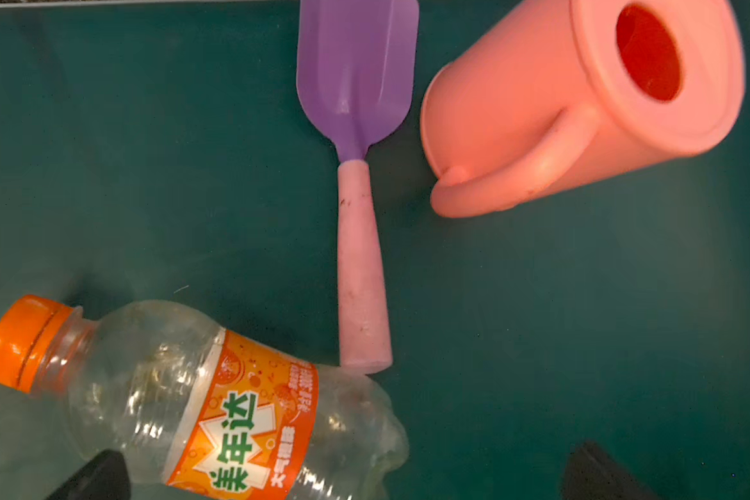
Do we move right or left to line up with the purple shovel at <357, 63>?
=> Right.
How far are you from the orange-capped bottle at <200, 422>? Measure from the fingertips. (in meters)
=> Approx. 0.074 m.
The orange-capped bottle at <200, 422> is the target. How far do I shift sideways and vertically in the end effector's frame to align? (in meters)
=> Left by 0.047 m, down by 0.036 m.
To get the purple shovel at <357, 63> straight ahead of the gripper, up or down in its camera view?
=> Up.
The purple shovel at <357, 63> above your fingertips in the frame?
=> Yes.
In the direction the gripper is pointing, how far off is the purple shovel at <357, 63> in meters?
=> Approx. 0.200 m.
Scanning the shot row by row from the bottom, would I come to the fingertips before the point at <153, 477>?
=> No.
